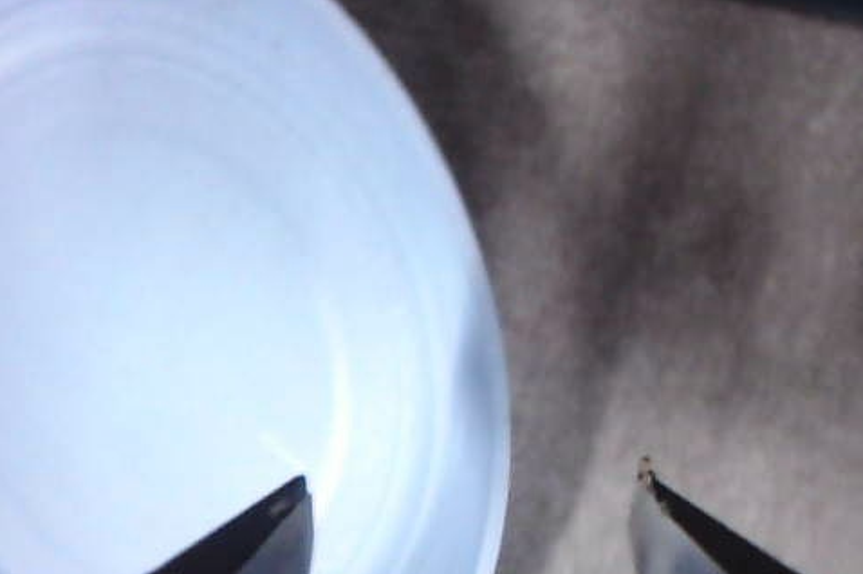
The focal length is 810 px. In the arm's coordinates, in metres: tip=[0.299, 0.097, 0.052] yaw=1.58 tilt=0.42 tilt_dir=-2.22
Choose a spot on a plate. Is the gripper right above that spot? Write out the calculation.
Plate: at (188, 278)
Where the gripper would land: (513, 499)
Gap right in the image ≈ -0.079 m
Gap up in the image ≈ 0.036 m
Image right, in the arm's axes = (cos(yaw), sin(yaw)) = (cos(1.58), sin(1.58)) = (-0.009, 1.000)
Image up, in the arm's axes = (-sin(yaw), cos(yaw)) = (-1.000, -0.009)
Move = gap right * image right + gap up * image up = -0.079 * (-0.009, 1.000) + 0.036 * (-1.000, -0.009) = (-0.035, -0.079) m
New position = tip + move = (0.299, 0.097) + (-0.035, -0.079) = (0.264, 0.018) m
Distance to move = sqrt((-0.035)^2 + (-0.079)^2) = 0.086 m
Lined up (within 0.02 m)? 0.086 >= 0.02, so no
